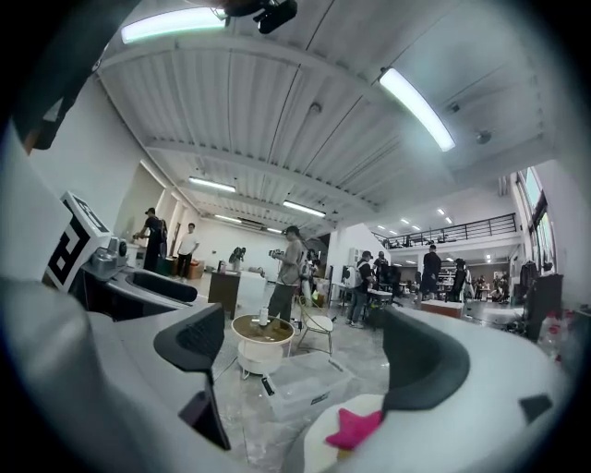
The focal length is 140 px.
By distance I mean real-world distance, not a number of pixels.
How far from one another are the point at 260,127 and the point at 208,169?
6.113 feet

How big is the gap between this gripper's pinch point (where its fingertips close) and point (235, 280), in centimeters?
232.6

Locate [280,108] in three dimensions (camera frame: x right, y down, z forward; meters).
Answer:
(-0.240, -1.572, 1.329)

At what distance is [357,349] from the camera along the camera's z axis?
161.1 centimetres

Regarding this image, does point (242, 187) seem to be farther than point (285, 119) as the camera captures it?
Yes

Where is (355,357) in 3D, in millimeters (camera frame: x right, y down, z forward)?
(733, 1566, 1423)

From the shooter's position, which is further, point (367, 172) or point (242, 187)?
point (242, 187)

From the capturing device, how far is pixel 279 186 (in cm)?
318.2

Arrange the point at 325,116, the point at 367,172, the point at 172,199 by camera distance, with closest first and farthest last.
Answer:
the point at 325,116 → the point at 367,172 → the point at 172,199

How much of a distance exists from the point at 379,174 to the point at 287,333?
277.6cm

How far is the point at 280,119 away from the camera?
1490mm

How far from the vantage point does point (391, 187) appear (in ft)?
8.057

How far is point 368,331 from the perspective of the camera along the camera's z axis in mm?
2292

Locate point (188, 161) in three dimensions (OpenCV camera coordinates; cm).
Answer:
(-241.6, -166.4, 233.0)

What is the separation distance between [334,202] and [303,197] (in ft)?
2.759

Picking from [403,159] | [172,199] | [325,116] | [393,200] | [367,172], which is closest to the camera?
[325,116]

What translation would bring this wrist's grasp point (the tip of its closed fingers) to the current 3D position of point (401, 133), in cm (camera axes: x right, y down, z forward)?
(132.9, -141.6, 122.0)

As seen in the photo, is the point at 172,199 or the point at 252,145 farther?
the point at 172,199

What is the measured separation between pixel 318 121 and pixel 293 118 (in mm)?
320

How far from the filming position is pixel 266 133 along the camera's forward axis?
5.651ft

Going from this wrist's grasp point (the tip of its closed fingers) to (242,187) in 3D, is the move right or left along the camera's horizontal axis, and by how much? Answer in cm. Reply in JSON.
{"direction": "left", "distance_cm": 152.1}

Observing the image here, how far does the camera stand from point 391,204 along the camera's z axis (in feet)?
9.604

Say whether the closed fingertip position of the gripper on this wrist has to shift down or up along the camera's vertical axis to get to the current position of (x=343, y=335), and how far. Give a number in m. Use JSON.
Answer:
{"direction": "down", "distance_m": 1.645}

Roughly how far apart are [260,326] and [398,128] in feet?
9.102

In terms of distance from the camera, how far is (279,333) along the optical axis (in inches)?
44.05

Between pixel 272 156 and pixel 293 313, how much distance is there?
3223mm

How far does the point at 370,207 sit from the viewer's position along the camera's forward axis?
3178 millimetres
